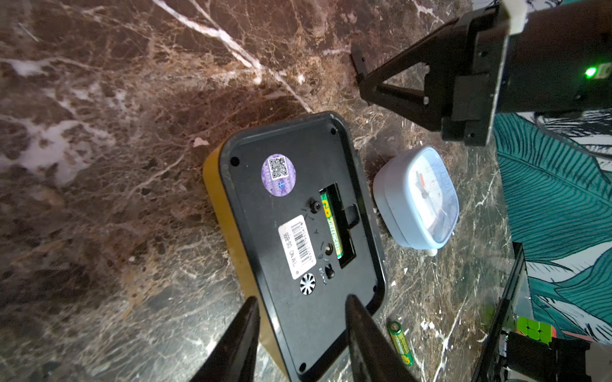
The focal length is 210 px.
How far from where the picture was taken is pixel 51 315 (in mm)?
95

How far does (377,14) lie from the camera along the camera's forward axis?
259mm

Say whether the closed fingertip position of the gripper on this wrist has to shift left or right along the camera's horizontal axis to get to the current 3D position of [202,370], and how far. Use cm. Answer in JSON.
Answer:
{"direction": "left", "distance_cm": 2.7}

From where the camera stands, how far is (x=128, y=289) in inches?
4.37

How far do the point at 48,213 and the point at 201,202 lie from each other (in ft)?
0.21

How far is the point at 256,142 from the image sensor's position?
0.12m

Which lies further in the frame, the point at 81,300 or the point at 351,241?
the point at 351,241

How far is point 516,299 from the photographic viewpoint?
20.43 inches

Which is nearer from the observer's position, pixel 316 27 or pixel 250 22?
pixel 250 22

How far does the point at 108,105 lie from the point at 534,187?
0.83m

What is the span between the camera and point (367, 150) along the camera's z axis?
23.2 centimetres

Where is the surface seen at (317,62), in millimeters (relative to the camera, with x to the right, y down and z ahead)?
(16, -106, 197)

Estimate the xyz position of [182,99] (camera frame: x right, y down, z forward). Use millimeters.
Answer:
(-72, -49, 130)

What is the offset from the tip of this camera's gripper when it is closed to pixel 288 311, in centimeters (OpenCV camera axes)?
(-0.7, 1.7, 2.7)

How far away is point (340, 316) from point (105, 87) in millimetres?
186

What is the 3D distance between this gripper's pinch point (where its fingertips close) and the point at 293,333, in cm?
4.0

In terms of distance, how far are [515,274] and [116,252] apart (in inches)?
31.84

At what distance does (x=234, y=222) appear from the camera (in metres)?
0.11

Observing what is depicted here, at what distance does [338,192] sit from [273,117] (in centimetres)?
7.3

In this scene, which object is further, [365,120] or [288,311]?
[365,120]

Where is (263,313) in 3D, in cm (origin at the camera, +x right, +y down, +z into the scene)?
(-2.0, 6.5, 11.7)

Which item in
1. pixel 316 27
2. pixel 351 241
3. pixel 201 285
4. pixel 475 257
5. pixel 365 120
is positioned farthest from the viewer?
pixel 475 257

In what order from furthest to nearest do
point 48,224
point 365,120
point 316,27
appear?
point 365,120
point 316,27
point 48,224

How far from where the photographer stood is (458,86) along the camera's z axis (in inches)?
4.82

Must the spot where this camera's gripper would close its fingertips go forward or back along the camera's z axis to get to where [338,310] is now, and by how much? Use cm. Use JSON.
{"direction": "forward", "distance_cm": 5.0}

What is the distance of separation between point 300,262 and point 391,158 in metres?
0.17

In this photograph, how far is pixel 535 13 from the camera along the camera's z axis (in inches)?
4.49
